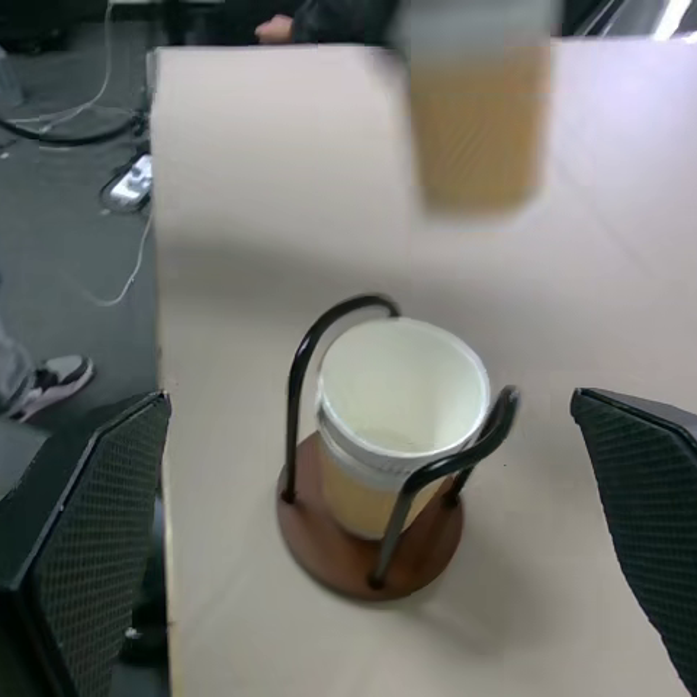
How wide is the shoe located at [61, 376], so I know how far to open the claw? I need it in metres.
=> Something like 0.086m.
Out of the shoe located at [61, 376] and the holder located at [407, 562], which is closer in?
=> The holder is nearer the lens.
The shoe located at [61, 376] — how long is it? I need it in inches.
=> Maybe 6.8in.
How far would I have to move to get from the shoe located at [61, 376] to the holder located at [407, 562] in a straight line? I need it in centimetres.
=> It comes to 113.3cm.
